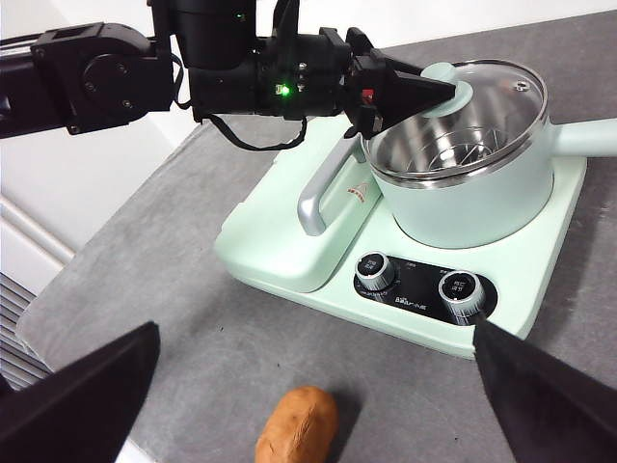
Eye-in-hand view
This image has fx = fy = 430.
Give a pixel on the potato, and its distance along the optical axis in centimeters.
(297, 426), 36 cm

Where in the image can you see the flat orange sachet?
No flat orange sachet in this image

